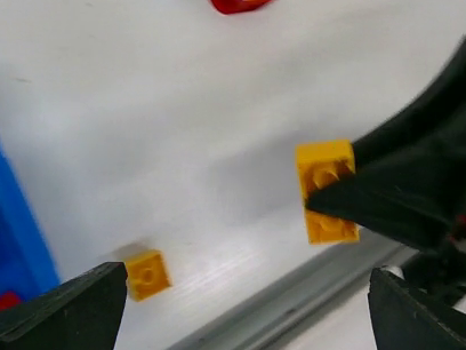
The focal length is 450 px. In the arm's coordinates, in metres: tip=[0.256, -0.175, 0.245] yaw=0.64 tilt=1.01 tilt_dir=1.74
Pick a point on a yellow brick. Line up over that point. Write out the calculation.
Yellow brick: pixel (150, 279)
Going straight down, the gripper lands at: (74, 238)
Error right in the picture ≈ 0.053 m
Error up in the picture ≈ -0.032 m
Picture right, in the arm's axes = (cos(yaw), sin(yaw)) = (cos(0.64), sin(0.64)) = (0.802, 0.597)
Picture up, in the arm's axes = (-sin(yaw), cos(yaw)) = (-0.597, 0.802)
Move = error right × picture right + error up × picture up = 0.053 × (0.802, 0.597) + (-0.032) × (-0.597, 0.802) = (0.062, 0.006) m
Target = tip + move = (0.256, -0.175) + (0.062, 0.006) = (0.318, -0.169) m
Length of the move = √(0.062² + 0.006²) = 0.062 m
Lined up already (within 0.02 m)? 0.062 ≥ 0.02, so no
